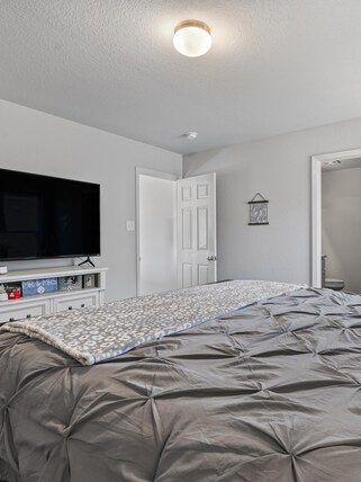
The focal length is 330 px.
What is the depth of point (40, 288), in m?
2.889
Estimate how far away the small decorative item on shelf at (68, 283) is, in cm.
321.1
